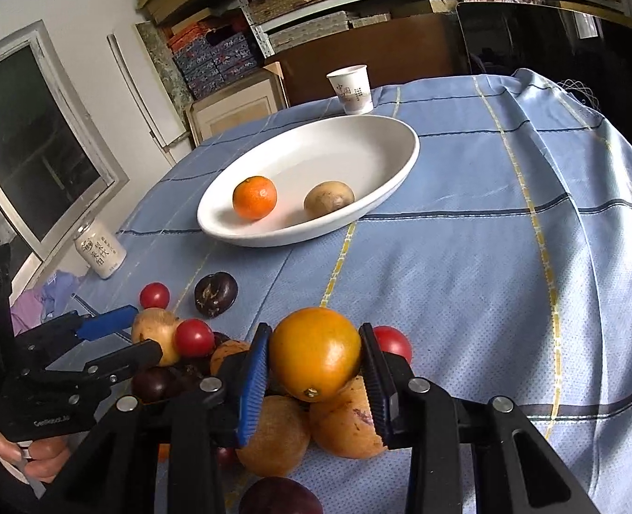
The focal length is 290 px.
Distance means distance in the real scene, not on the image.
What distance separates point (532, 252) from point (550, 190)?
0.076 metres

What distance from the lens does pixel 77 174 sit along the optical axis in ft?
3.426

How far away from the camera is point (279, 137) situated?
39.9cm

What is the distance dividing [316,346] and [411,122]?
0.384 metres

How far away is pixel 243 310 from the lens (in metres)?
0.226

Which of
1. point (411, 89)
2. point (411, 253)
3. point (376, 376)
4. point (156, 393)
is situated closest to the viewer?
point (376, 376)

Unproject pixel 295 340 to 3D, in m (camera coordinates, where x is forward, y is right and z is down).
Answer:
(0.102, -0.008, 0.030)

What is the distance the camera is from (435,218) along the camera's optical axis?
8.82 inches

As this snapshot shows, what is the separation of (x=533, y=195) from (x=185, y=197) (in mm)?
508

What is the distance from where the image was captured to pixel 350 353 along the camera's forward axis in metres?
0.102

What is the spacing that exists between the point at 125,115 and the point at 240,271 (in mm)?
1507

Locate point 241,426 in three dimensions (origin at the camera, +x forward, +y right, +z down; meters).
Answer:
(0.065, -0.020, 0.045)

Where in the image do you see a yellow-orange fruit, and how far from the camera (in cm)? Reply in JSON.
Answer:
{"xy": [315, 353], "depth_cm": 9.7}

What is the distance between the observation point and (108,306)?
1.050 ft

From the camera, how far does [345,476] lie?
115 millimetres

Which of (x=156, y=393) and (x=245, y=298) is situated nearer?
(x=156, y=393)

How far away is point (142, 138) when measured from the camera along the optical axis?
1.271 meters

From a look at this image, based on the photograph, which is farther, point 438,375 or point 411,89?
point 411,89
